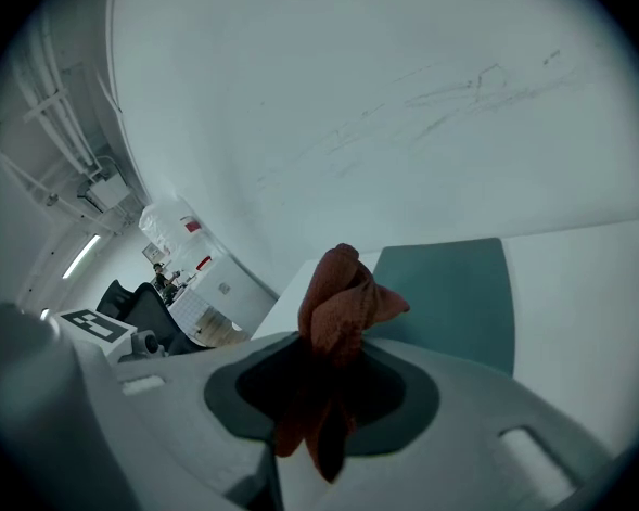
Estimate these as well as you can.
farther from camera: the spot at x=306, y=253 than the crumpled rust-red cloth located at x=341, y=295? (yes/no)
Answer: yes
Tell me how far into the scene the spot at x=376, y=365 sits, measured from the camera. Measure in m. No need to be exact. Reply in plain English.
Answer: The estimated depth of the spot at x=376, y=365 from the camera is 0.07 m.
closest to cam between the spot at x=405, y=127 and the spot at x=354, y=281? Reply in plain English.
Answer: Of the spot at x=405, y=127 and the spot at x=354, y=281, nearest the camera position is the spot at x=354, y=281.
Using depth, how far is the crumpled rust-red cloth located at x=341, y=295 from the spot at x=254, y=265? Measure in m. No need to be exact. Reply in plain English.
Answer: The vector from the crumpled rust-red cloth located at x=341, y=295 to the spot at x=254, y=265 has a length of 0.76 m.
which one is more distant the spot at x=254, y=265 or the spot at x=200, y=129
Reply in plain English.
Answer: Comparing how far the spot at x=254, y=265 and the spot at x=200, y=129 are from the camera, the farther is the spot at x=254, y=265.
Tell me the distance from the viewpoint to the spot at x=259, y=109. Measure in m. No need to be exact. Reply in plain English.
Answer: The spot at x=259, y=109 lies at roughly 0.20 m from the camera.
